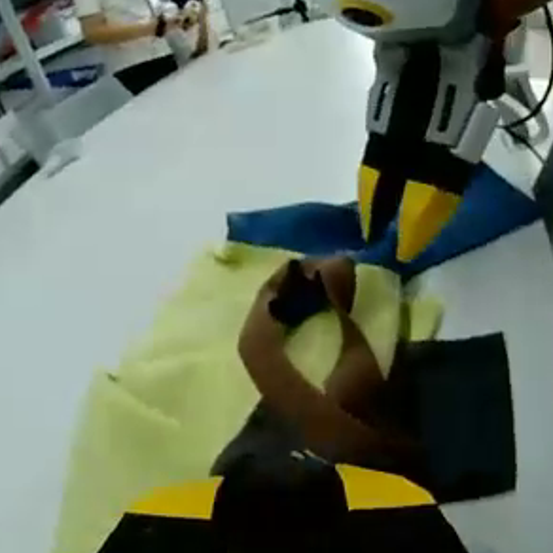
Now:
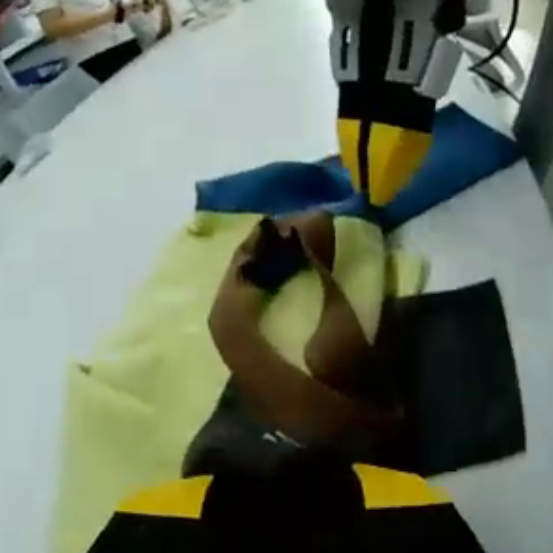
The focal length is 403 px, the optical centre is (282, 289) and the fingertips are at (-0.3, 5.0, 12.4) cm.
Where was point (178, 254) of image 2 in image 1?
[205, 279]
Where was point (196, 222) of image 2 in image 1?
[224, 250]
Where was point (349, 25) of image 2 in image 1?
[389, 79]
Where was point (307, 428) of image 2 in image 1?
[334, 449]
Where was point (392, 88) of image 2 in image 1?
[430, 148]
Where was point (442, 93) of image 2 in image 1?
[476, 157]
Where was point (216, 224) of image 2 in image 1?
[246, 255]
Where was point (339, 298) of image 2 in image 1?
[359, 338]
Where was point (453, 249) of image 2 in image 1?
[467, 300]
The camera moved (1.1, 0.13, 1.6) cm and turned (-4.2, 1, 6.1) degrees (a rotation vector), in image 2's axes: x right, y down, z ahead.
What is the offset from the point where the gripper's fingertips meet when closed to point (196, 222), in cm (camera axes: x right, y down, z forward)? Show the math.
Same point in image 1: (224, 250)
Lens distortion: too large to triangulate
Depth ≈ 29.8 cm
Right of the camera ≈ -6.5 cm
Down from the camera ≈ -5.1 cm
Offset = (right, down, depth) - fingertips = (-6.5, -5.1, 29.8) - (-0.3, 5.0, 12.4) = (-6.2, -10.1, 17.4) cm
Between the fingers? no
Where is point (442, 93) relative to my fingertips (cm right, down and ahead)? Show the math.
Same point in image 1: (476, 157)
Lens distortion: too large to triangulate
Depth ≈ 16.5 cm
Right of the camera ≈ 7.6 cm
Down from the camera ≈ -9.3 cm
Offset = (right, down, depth) - fingertips = (7.6, -9.3, 16.5) - (-0.3, 5.0, 12.4) = (7.9, -14.3, 4.1) cm
Between the fingers? no
